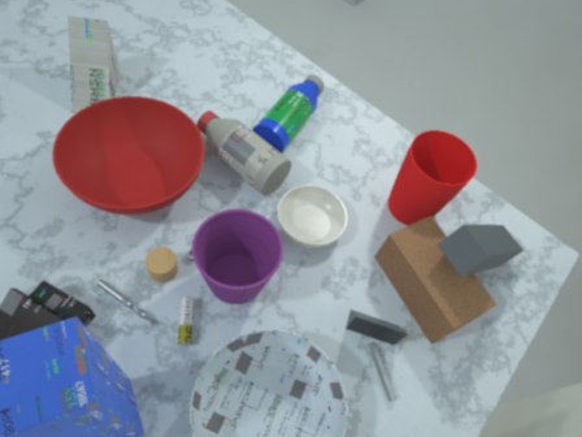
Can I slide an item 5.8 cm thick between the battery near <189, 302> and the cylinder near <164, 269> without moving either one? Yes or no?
no
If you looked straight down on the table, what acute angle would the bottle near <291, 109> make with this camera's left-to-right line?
60 degrees
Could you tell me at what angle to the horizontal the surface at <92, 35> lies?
45 degrees
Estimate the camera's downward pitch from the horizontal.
57 degrees
